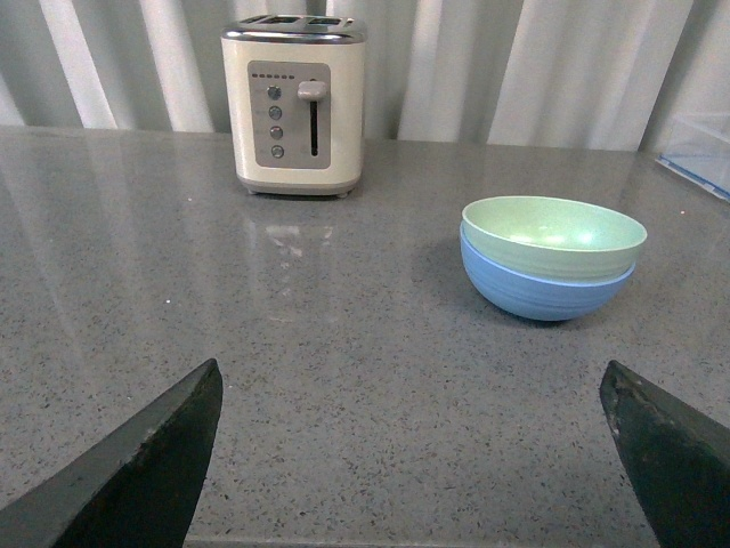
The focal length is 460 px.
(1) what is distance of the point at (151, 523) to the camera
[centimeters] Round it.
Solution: 7
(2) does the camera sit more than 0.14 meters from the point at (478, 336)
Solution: Yes.
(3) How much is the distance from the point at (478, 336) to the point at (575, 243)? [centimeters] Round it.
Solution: 13
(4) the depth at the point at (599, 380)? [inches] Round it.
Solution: 12
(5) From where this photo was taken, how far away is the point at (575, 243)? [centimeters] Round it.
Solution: 40
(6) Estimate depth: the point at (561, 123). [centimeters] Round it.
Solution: 77
